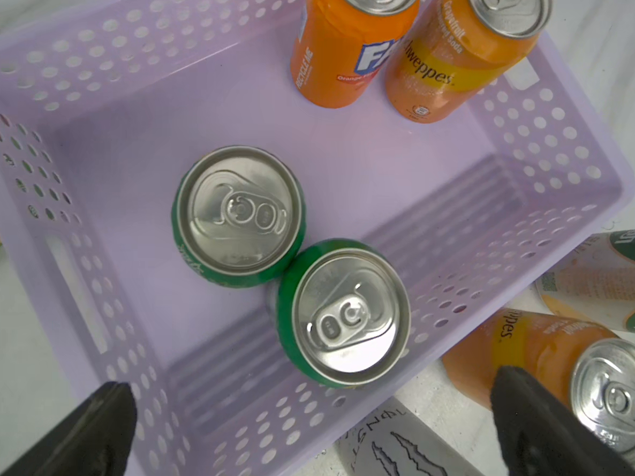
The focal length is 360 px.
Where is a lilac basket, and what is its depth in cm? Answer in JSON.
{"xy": [87, 106], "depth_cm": 25.0}
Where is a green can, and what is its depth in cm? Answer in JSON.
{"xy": [237, 209], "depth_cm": 16.2}
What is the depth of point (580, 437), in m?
0.07
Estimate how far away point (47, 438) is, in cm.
6.9
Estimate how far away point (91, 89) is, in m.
0.24
